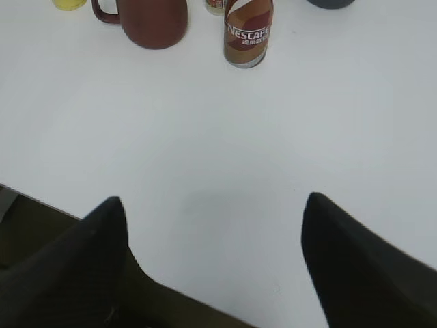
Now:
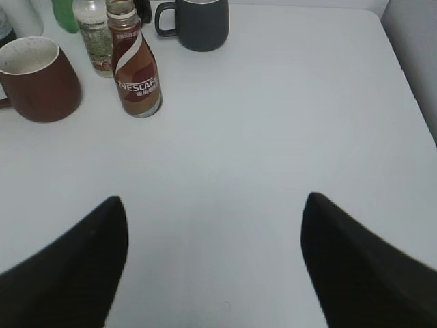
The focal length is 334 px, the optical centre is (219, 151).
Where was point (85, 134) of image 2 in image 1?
[181, 71]
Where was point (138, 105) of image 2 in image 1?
[240, 54]
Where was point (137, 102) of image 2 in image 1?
[240, 51]
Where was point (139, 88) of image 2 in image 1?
[247, 36]
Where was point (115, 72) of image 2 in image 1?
[228, 13]
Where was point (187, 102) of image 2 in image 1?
[291, 63]
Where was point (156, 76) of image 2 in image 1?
[268, 27]
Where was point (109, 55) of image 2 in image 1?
out of view
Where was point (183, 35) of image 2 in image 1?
out of view
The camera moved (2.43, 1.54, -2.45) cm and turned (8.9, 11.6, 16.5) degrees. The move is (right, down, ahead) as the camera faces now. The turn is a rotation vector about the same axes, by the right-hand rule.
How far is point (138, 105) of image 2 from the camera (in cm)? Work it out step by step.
Match in image 1: (240, 54)
Lens distortion: small
Corrected for the turn = (240, 54) rotated by (-8.9, -11.6, -16.5) degrees = (153, 114)
Disparity in x = 153 − 138 = 15 px
Pixels from centre = 153 − 219 = -66 px
Depth = (focal length × move right − pixels from centre × move ahead) ÷ disparity = (334 × 2.43 − (-66) × (-2.45)) ÷ 15 = (811.62 − 161.7) ÷ 15 = 649.92 ÷ 15 = 43.3 cm
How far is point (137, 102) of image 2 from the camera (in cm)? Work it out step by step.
Match in image 1: (240, 51)
Lens distortion: small
Corrected for the turn = (240, 51) rotated by (-8.9, -11.6, -16.5) degrees = (152, 112)
Disparity in x = 152 − 137 = 15 px
Pixels from centre = 152 − 219 = -67 px
Depth = (focal length × move right − pixels from centre × move ahead) ÷ disparity = (334 × 2.43 − (-67) × (-2.45)) ÷ 15 = (811.62 − 164.15) ÷ 15 = 647.47 ÷ 15 = 43.2 cm
